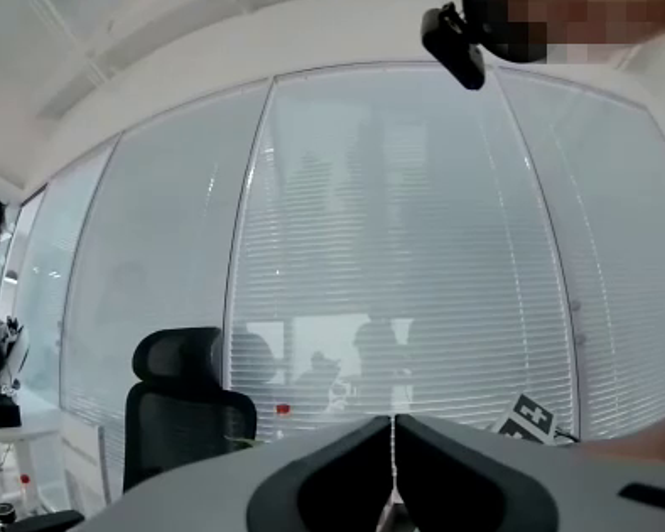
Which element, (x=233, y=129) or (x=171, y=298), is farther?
(x=233, y=129)

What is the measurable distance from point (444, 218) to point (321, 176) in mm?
459

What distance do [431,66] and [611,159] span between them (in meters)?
0.960

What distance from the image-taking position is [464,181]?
0.798 meters

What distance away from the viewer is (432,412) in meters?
0.589

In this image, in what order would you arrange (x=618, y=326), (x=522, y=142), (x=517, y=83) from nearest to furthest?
(x=618, y=326)
(x=522, y=142)
(x=517, y=83)

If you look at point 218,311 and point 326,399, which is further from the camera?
point 218,311

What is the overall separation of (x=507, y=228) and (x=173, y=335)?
3.608 feet

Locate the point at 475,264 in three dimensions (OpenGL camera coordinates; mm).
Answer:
(432, 14, -699)

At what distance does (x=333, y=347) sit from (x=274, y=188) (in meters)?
0.607

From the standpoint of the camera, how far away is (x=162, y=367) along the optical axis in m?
0.673

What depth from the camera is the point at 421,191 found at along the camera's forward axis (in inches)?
32.29

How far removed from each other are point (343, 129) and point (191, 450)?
3.962 ft

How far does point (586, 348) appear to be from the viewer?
1.694 feet

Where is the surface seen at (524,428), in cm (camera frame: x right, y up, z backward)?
(19.8, -17.3, -18.7)

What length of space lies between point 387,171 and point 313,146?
0.318m

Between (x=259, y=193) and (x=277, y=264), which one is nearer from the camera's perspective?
(x=277, y=264)

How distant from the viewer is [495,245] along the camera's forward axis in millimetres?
701

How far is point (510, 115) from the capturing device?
859 mm

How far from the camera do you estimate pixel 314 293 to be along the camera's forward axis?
78.6 centimetres

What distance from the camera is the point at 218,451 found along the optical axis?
588mm

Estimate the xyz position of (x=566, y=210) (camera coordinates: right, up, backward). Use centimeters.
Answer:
(82.0, 23.4, -67.6)

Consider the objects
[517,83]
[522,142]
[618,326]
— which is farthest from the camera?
[517,83]
